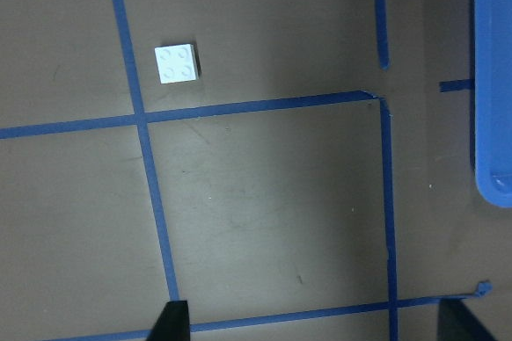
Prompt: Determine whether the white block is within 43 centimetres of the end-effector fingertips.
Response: Yes

